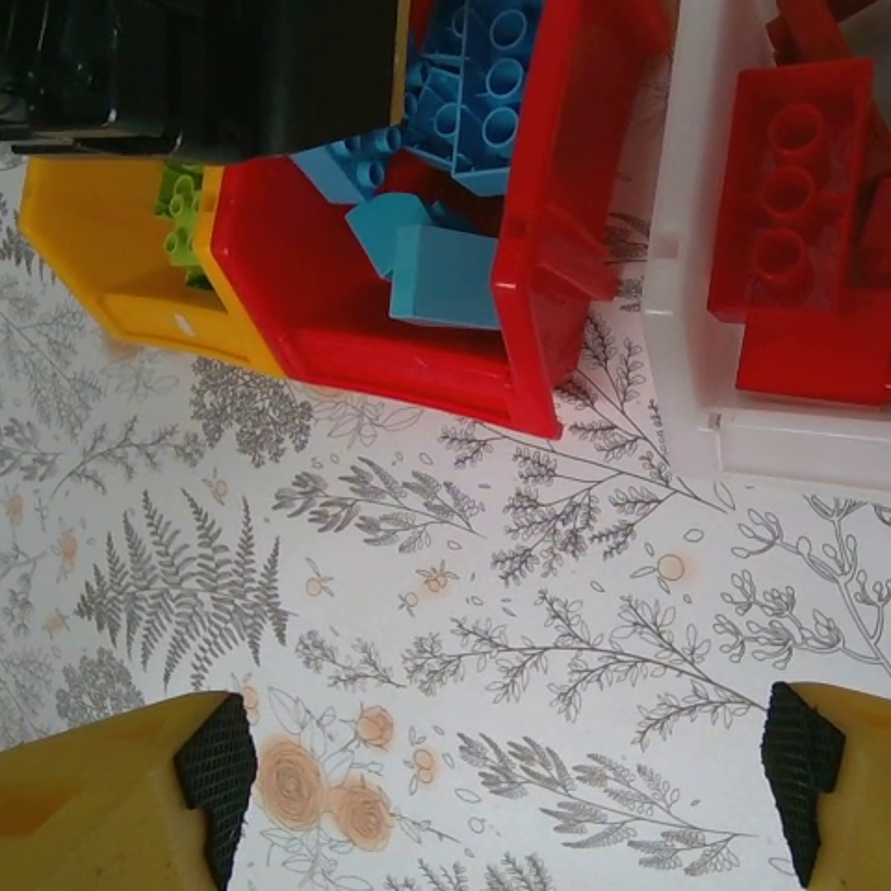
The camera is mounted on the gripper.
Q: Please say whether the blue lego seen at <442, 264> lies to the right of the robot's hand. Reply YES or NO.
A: NO
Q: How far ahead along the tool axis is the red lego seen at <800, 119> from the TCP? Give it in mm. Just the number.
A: 132
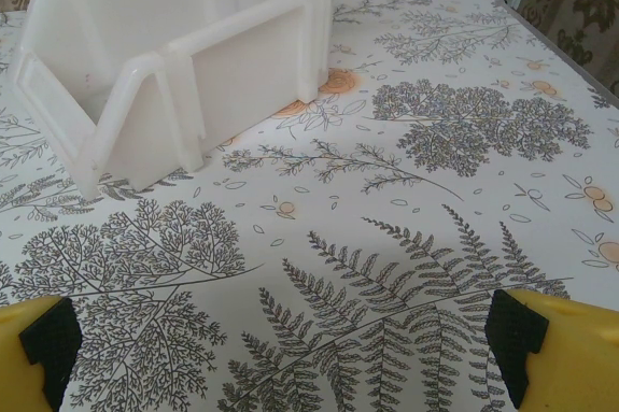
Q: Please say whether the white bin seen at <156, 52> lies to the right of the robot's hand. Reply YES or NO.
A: NO
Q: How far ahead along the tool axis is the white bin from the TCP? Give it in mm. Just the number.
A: 114
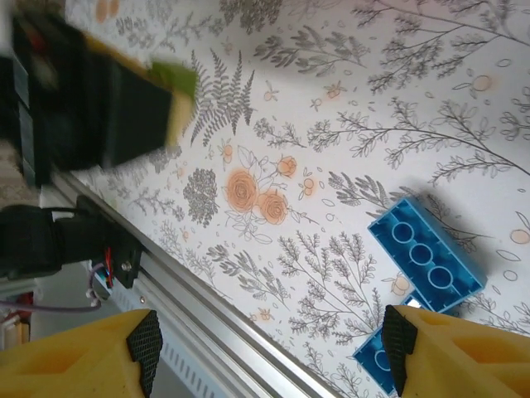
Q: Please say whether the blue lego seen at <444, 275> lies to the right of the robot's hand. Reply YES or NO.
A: YES
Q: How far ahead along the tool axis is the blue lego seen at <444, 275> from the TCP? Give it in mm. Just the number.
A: 78
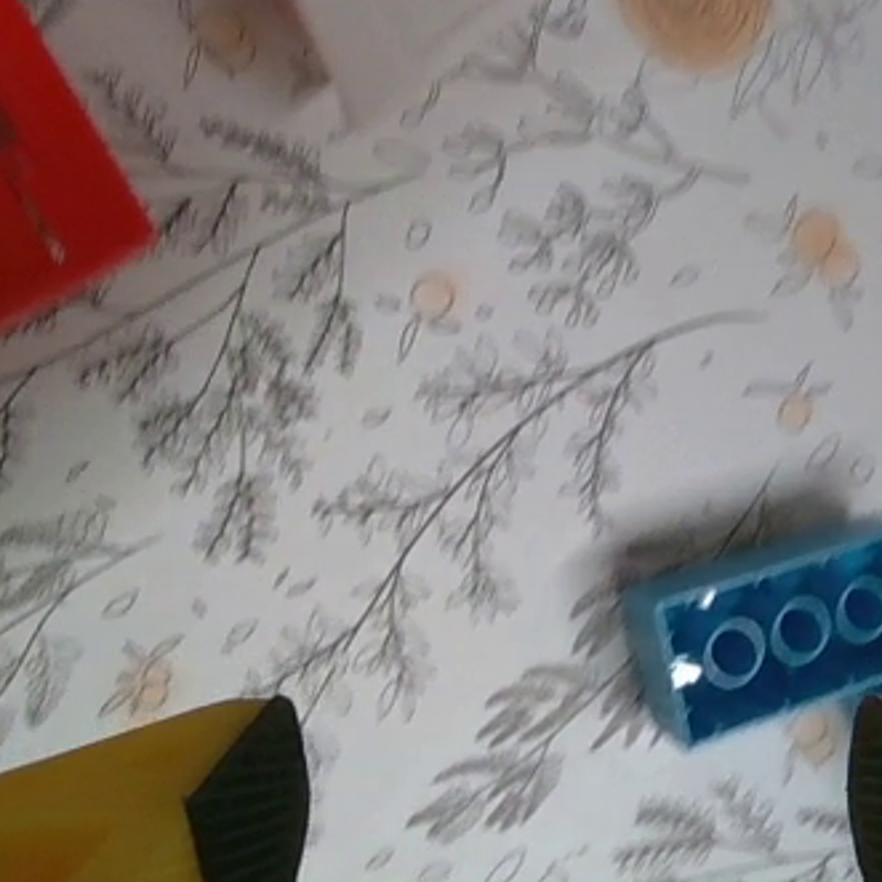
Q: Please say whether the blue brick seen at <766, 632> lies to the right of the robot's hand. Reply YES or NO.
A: YES
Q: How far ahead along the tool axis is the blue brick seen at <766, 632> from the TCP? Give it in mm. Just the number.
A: 102
